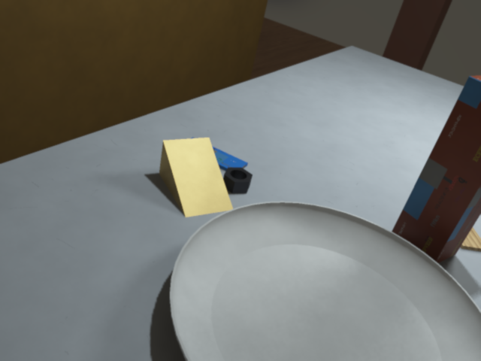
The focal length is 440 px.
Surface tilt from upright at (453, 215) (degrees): 0
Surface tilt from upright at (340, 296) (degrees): 90
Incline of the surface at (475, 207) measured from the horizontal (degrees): 90
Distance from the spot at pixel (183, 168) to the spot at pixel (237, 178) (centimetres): 8.0
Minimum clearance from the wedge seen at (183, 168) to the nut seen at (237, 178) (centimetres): 0.7
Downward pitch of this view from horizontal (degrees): 32
